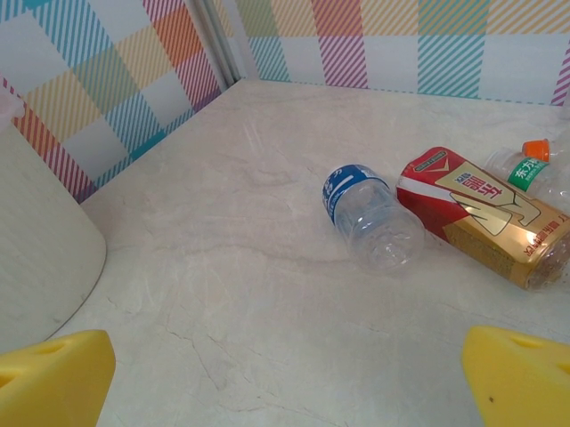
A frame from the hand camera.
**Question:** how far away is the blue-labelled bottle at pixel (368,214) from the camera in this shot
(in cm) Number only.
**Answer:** 29.6

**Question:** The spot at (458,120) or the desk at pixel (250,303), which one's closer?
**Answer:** desk at pixel (250,303)

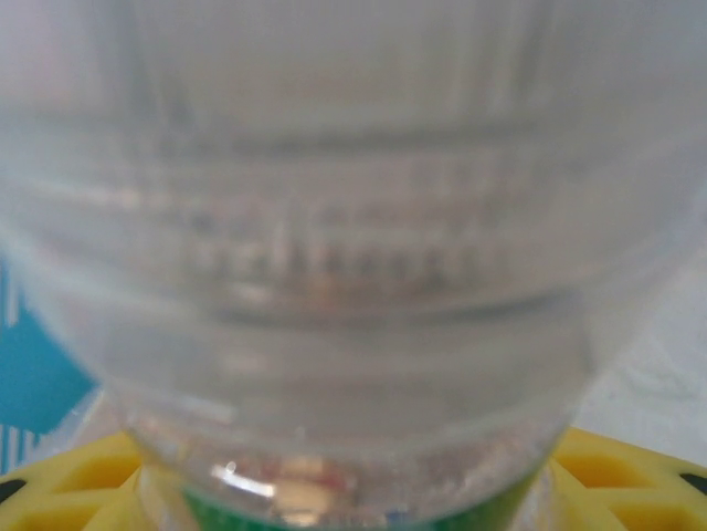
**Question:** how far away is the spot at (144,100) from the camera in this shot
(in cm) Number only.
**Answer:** 17.4

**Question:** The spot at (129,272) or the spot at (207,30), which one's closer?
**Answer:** spot at (207,30)

